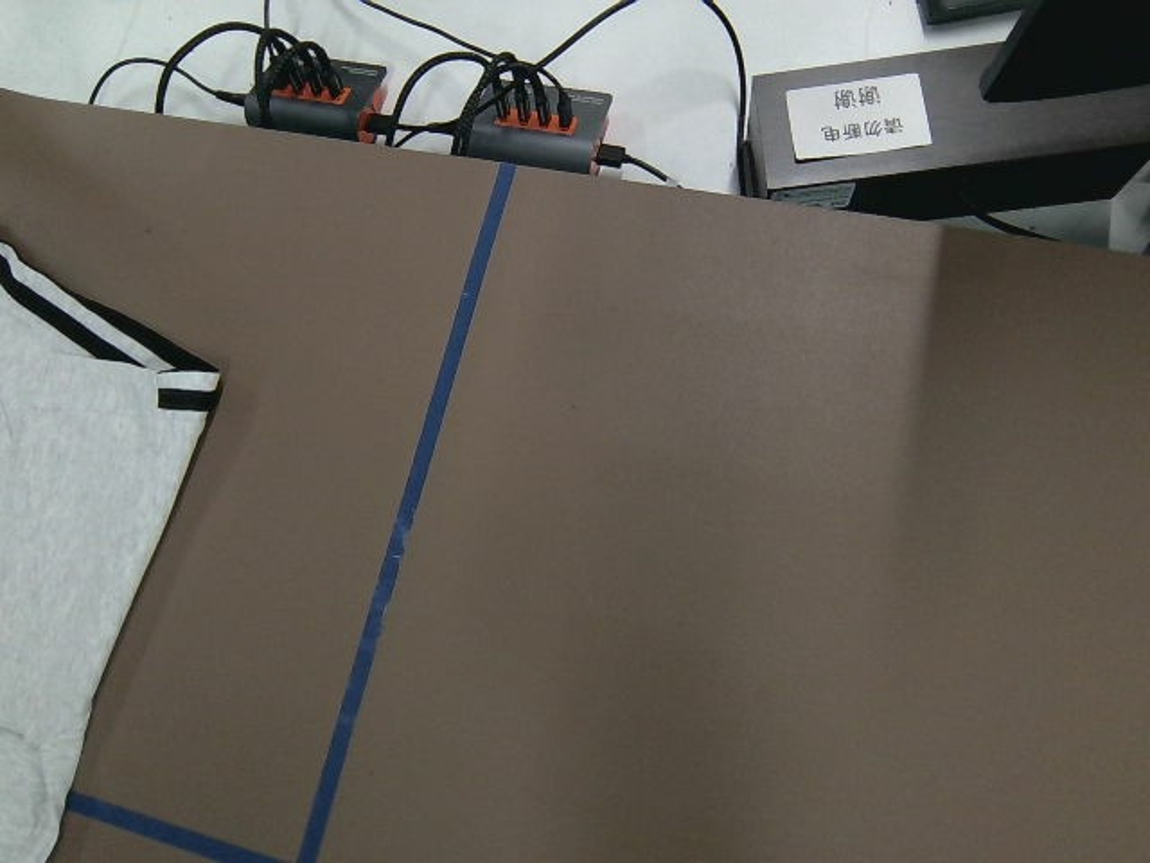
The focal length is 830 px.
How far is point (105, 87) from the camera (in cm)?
67.4
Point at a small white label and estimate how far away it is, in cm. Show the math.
Pixel: (875, 115)
Endpoints: (792, 127), (924, 108)
Span in the image = √((924 − 792)² + (127 − 108)²) = 133 px
Physical span ≈ 7.8 cm
Distance = focal length × physical span ÷ span in the image = 830 × 7.8 ÷ 133 = 48.7 cm
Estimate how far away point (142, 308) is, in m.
0.506
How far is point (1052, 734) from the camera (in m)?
0.384
